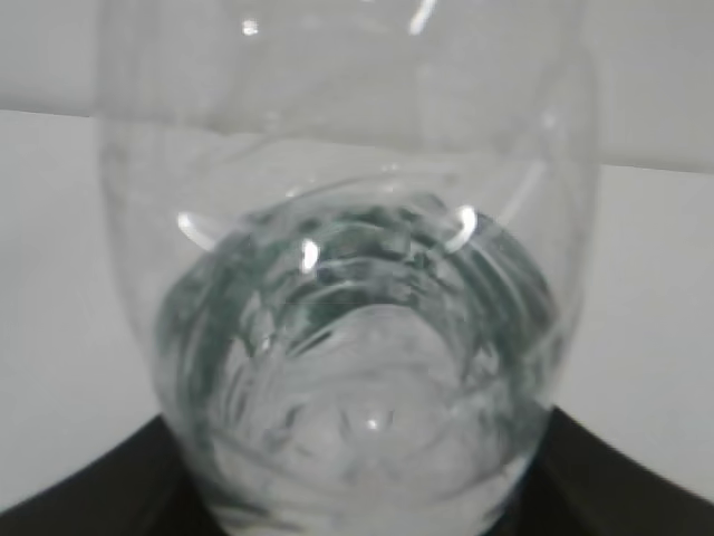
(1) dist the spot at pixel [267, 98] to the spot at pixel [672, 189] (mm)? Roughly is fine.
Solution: approx. 322 millimetres
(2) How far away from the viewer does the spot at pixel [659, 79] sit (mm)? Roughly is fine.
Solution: approx. 428 millimetres
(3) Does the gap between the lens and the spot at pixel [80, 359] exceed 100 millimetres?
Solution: yes
